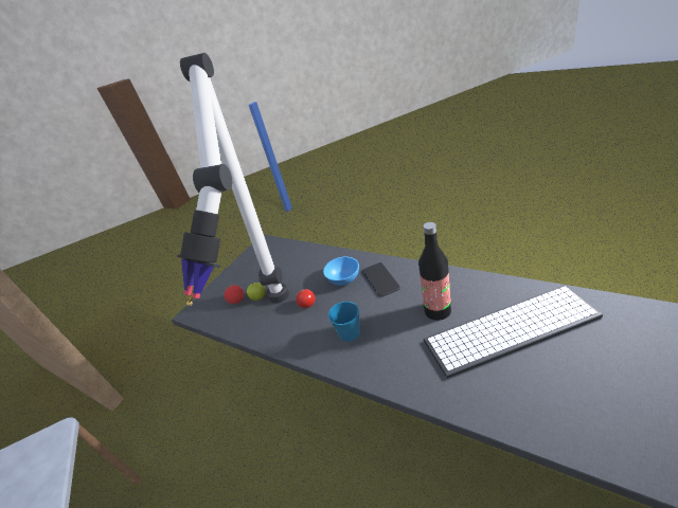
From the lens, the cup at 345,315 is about 4 feet away.
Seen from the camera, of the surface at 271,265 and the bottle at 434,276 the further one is the surface at 271,265.
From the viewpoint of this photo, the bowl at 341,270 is 4 feet away.
